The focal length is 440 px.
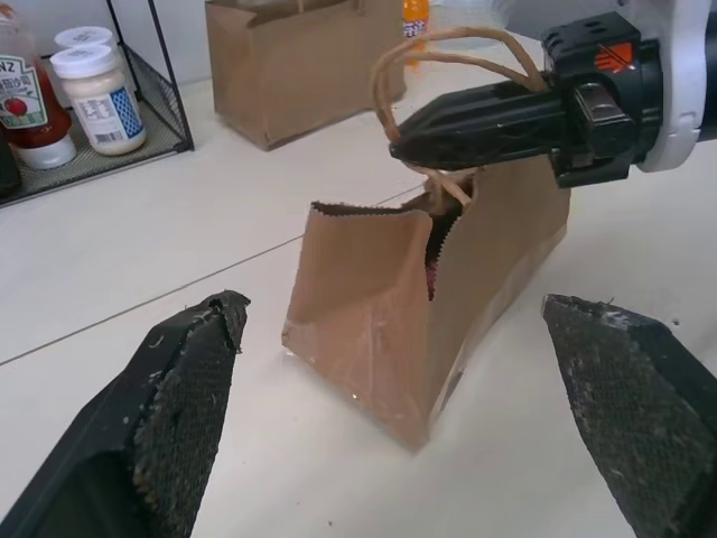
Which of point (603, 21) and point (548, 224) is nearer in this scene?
point (603, 21)

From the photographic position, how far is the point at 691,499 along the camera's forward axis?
2.38 inches

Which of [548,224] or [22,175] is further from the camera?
[22,175]

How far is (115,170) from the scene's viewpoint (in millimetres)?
464

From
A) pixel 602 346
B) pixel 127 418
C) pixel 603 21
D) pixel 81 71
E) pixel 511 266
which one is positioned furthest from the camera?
pixel 81 71

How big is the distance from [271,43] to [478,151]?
330mm

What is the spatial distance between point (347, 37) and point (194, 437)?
491 millimetres

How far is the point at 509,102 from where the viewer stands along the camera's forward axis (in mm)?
169

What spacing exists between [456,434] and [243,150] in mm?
377

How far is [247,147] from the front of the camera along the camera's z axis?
494mm

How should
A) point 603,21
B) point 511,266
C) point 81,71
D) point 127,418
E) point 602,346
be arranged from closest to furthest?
point 127,418
point 602,346
point 603,21
point 511,266
point 81,71

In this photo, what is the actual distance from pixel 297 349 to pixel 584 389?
7.82 inches

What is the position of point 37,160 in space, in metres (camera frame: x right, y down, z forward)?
(-0.336, -0.117, 0.457)

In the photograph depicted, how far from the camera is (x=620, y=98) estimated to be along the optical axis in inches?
6.20

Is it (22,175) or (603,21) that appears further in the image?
(22,175)

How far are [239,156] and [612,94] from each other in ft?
1.296

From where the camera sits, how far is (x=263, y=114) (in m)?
0.459

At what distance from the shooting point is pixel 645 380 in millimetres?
68

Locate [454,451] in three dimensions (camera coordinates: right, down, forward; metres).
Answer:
(0.051, 0.096, 0.238)

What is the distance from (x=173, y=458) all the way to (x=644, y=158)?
19.5 centimetres

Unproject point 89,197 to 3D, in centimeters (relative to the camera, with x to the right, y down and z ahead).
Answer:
(-26.3, -7.3, 42.8)

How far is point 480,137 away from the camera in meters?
0.172

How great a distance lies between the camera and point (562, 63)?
0.162m
